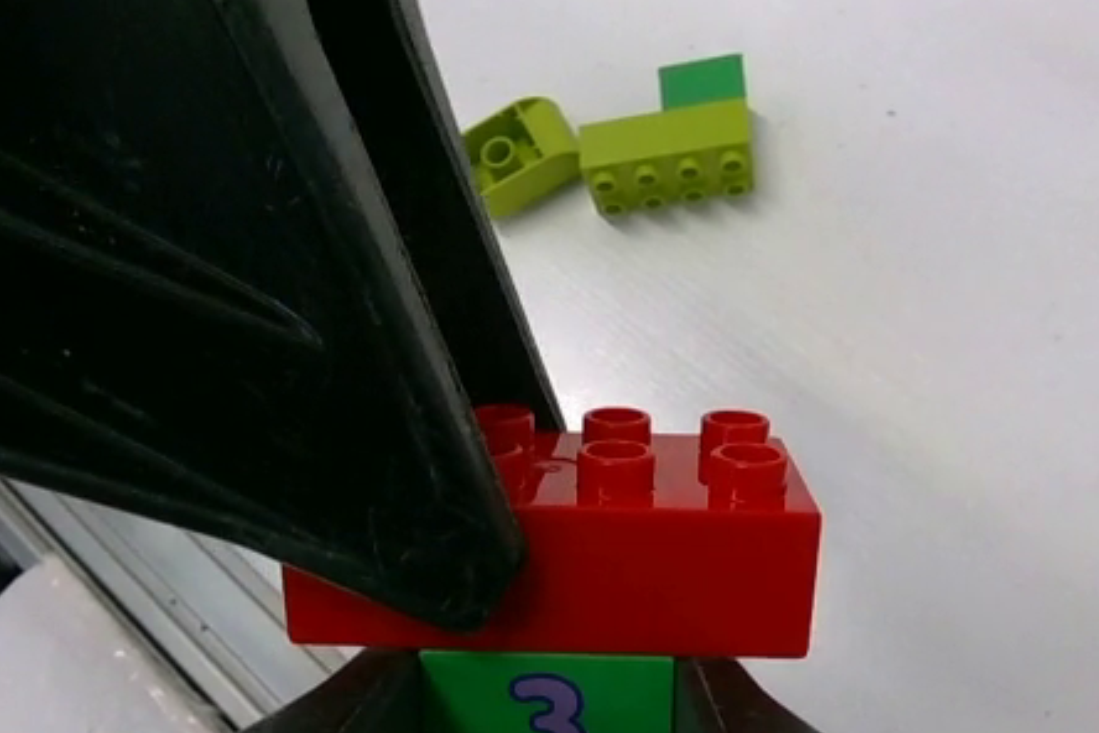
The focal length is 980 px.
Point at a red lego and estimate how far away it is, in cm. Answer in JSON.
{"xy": [672, 543], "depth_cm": 11.3}
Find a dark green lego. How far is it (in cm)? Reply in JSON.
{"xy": [511, 716], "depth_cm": 12.3}
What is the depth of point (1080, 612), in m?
0.314
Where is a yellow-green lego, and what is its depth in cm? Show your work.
Pixel: (676, 154)
Edges: (583, 173), (749, 144)
Apparent size = √((749 − 583)² + (173 − 144)²) = 169 px
Real size ≈ 6.2 cm
Distance = focal length × real size ÷ apparent size = 980 × 6.2 ÷ 169 = 36.0 cm
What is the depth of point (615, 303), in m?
0.378
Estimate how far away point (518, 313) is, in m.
0.139
